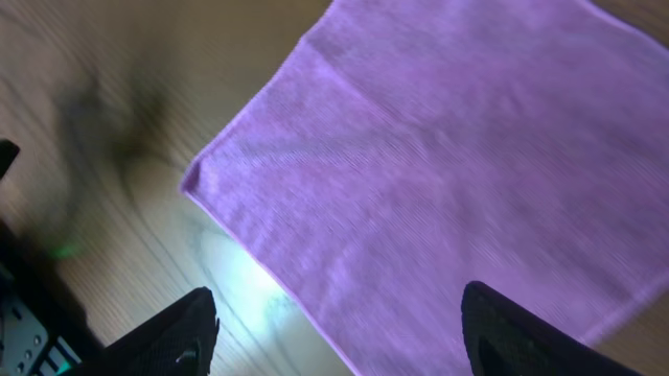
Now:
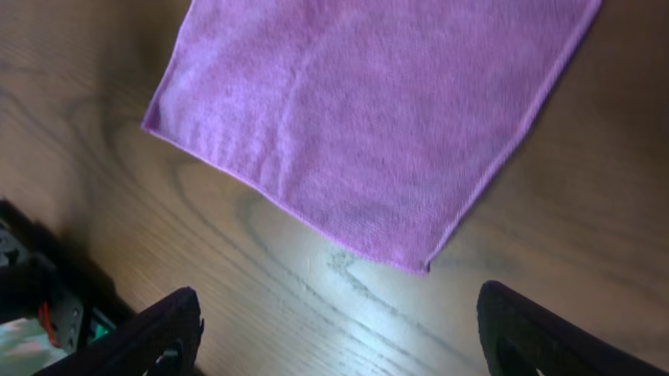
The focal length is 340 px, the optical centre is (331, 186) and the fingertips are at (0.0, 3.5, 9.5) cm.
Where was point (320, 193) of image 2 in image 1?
[359, 333]
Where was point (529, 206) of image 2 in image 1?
out of view
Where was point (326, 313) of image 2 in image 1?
out of view
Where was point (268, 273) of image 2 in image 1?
out of view
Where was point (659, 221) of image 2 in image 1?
out of view
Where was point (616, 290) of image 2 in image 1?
out of view
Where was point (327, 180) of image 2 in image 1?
[370, 325]
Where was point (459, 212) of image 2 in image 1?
out of view
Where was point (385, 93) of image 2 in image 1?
[451, 279]
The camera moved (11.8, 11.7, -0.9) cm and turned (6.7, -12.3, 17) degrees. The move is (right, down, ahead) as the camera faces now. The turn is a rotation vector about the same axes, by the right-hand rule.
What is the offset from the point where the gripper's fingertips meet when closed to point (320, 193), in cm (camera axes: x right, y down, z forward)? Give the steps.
Same point in image 1: (359, 333)
Lens distortion: small
Without the rotation = (359, 333) rotated by (-6.7, 12.3, -17) degrees = (492, 365)
Parallax in x = 492 - 320 = 172 px
Pixels from centre = 492 - 331 = 161 px
Depth = (focal length · move right - pixels from centre · move ahead) / parallax = (340 · 11.8 - 161 · (-0.9)) / 172 = (4012 - (-144.9)) / 172 = 4156.9 / 172 = 24.2 cm
Right of the camera = (x - centre x) · depth / focal length = (320 - 331) · 24.2 / 340 = -0.8 cm
Down from the camera = (y - centre y) · depth / focal length = (193 - 186) · 24.2 / 340 = 0.5 cm
Offset = (right, down, depth) - fingertips = (-0.8, 0.5, 24.2) - (0.0, 3.5, 9.5) = (-0.8, -3.0, 14.7) cm
If I closed now, would that point be between the fingertips? no
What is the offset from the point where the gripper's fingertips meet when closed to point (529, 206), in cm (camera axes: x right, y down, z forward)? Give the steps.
Same point in image 1: out of view, so can't triangulate
Depth ≈ 17.9 cm
Right of the camera = (x - centre x) · depth / focal length = (529 - 331) · 17.9 / 340 = 10.4 cm
Down from the camera = (y - centre y) · depth / focal length = (206 - 186) · 17.9 / 340 = 1.1 cm
Offset = (right, down, depth) - fingertips = (10.4, 1.1, 17.9) - (0.0, 3.5, 9.5) = (10.4, -2.4, 8.4) cm
If I closed now, would that point be between the fingertips? no
